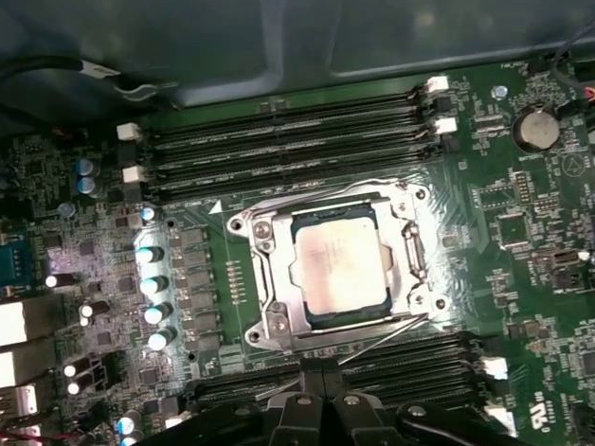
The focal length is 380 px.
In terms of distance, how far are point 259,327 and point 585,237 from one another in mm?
175

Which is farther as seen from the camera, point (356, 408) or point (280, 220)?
point (280, 220)

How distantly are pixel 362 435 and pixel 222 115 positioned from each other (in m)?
0.15

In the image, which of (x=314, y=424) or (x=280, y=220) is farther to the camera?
(x=280, y=220)

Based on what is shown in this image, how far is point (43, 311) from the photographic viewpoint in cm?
16.7

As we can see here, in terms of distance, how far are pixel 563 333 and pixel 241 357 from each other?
16.5cm

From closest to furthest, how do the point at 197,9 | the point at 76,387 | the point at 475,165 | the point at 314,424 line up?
the point at 314,424 → the point at 197,9 → the point at 76,387 → the point at 475,165

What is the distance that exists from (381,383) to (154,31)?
0.590 ft

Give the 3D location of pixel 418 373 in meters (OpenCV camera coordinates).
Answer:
(0.059, 0.074, 0.183)

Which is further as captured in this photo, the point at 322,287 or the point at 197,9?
the point at 322,287

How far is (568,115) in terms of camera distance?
19.5 centimetres

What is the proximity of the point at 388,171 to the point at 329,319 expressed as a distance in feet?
0.26

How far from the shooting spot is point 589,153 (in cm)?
19.8

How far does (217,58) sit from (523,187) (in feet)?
0.54

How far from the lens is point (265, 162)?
0.19m

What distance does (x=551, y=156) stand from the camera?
0.20 m

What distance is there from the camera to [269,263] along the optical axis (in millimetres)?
183

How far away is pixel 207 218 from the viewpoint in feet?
0.61

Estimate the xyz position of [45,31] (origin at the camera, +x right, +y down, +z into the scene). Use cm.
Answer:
(-8.3, -6.3, 12.3)

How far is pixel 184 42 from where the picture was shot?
142 millimetres

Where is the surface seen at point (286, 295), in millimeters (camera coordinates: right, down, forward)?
(-5, 35, 180)

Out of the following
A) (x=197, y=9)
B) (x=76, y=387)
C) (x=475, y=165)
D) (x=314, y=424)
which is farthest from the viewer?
(x=475, y=165)

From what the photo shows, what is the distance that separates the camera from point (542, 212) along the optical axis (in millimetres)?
194
